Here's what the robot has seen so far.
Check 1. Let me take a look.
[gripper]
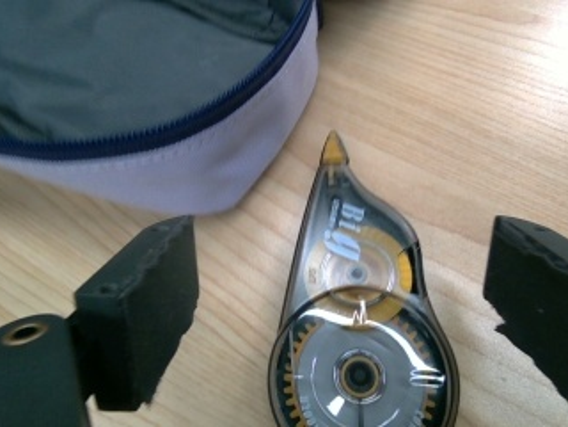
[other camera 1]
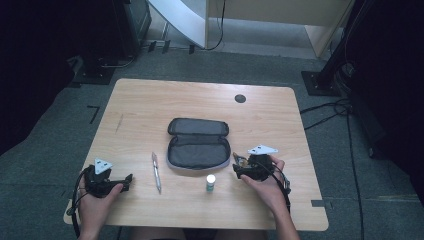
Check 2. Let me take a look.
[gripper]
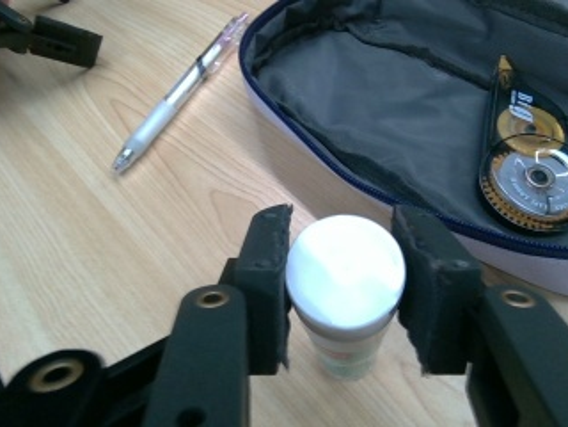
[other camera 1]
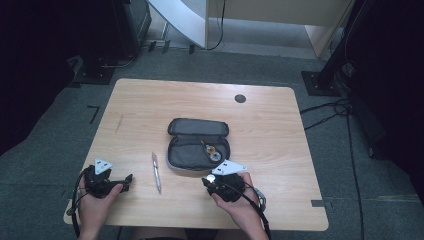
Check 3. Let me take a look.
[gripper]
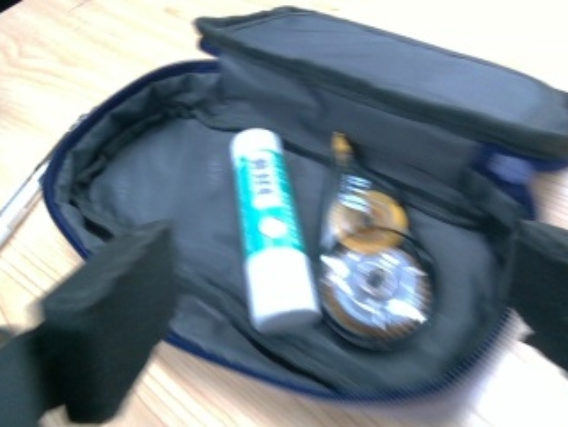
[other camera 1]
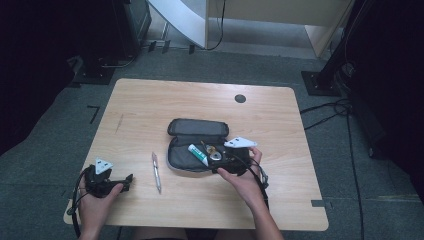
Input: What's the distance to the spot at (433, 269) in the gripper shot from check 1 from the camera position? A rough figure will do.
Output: 0.12 m from the camera.
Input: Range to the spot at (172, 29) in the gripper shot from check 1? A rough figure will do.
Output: It's roughly 0.17 m from the lens.
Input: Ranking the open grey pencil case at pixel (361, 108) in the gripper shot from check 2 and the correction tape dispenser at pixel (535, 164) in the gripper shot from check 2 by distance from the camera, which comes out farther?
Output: Probably the open grey pencil case.
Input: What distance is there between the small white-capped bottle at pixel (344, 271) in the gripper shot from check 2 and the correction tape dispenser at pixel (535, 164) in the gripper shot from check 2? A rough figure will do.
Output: My estimate is 0.14 m.
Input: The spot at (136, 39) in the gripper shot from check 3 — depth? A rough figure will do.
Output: Roughly 0.32 m.
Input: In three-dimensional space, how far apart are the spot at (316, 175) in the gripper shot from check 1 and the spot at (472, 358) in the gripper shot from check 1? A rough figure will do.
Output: 0.07 m
